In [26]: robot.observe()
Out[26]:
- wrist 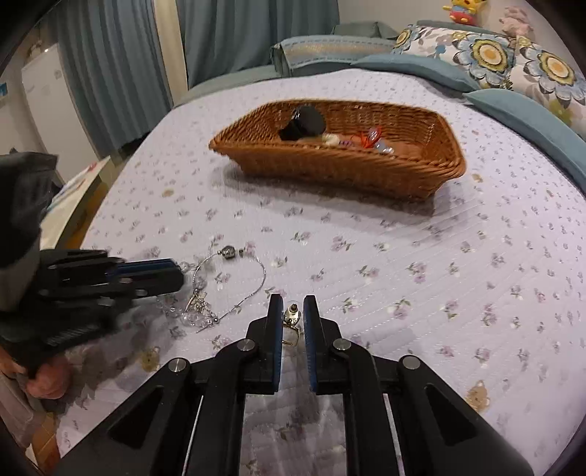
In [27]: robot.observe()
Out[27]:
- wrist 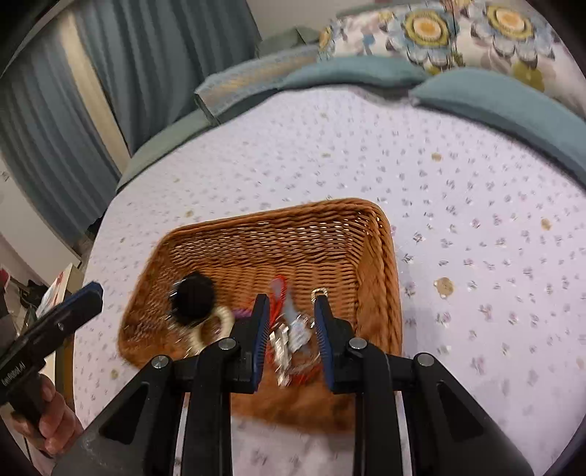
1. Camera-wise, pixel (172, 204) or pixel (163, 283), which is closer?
Pixel (163, 283), it seems.
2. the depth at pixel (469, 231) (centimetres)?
Its depth is about 21.0 centimetres.
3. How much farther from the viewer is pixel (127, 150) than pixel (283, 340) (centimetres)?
Around 129.2 centimetres deeper.
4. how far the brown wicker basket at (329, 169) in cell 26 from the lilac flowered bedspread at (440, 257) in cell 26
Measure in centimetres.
Somewhere around 13.3 centimetres.
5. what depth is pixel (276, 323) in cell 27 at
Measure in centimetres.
Estimated at 18.9 centimetres.
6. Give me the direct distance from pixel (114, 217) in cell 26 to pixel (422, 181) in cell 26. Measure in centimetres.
~39.8 centimetres
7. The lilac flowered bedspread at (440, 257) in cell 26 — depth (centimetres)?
Roughly 16.1 centimetres from the viewpoint.
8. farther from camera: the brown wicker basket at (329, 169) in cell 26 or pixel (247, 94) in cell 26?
That would be pixel (247, 94) in cell 26.
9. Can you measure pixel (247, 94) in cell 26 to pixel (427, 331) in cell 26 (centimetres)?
85.3 centimetres
